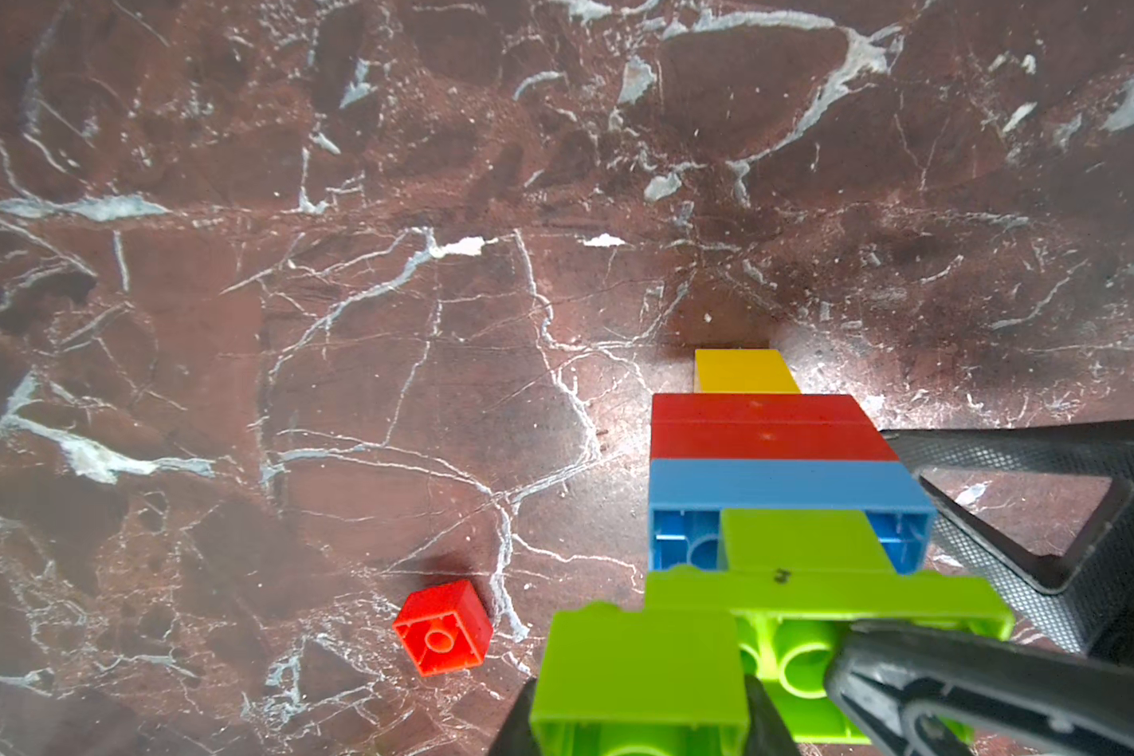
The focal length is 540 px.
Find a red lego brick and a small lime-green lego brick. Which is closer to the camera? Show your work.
Red lego brick: pixel (443, 627), depth ≈ 24.5 cm
Small lime-green lego brick: pixel (639, 710), depth ≈ 7.8 cm
Depths: 7.8 < 24.5
Closer to the camera: small lime-green lego brick
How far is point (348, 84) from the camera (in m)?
0.18
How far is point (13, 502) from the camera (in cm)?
25.1
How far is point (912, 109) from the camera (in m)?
0.18
